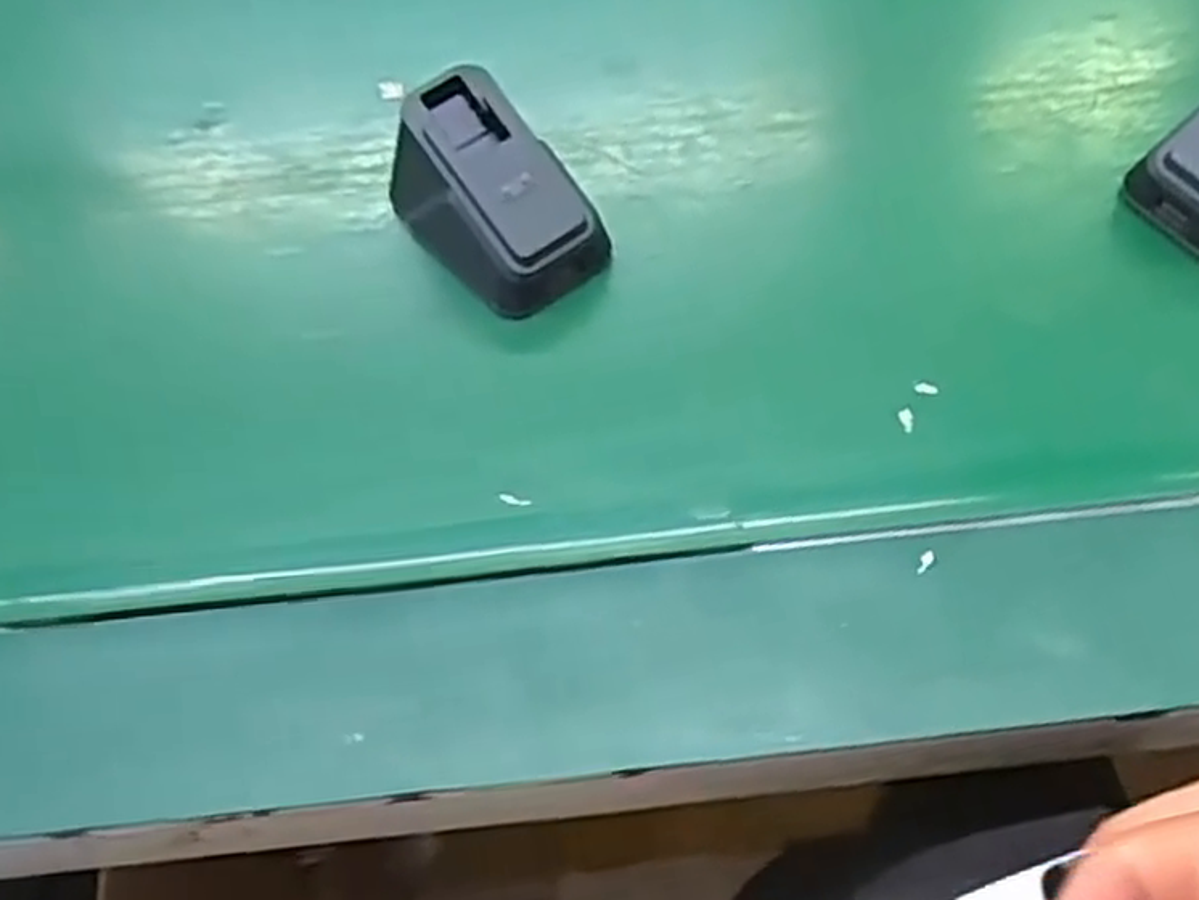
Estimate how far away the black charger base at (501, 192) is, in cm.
32.2
